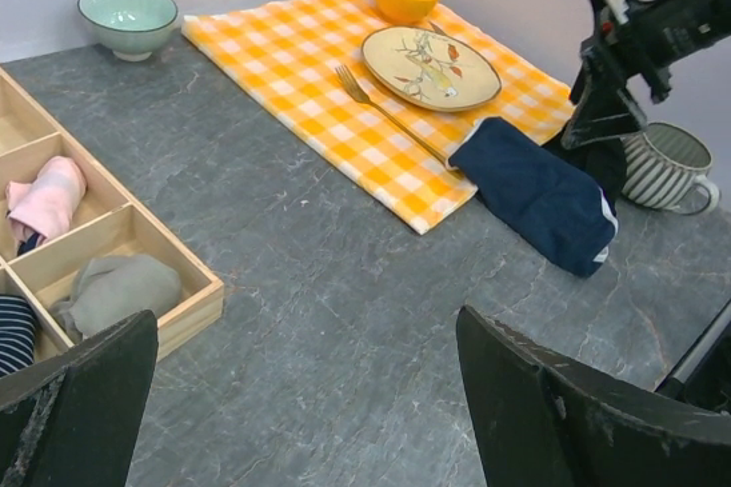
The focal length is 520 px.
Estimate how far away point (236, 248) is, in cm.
49.1
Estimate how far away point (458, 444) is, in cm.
41.1
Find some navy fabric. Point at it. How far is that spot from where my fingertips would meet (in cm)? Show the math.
Where the fingertips would meet: pixel (305, 323), depth: about 14.9 cm
Navy fabric: pixel (548, 200), depth: about 57.8 cm
Forward = object depth - fingertip depth = 57.8 - 14.9 = 42.9 cm
Right of the fingertips: about 26.5 cm
Down from the fingertips: about -8.2 cm
Distance = sqrt(forward^2 + right^2 + down^2) = sqrt(42.9^2 + 26.5^2 + (-8.2)^2) = 51.1 cm
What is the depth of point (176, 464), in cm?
36.3
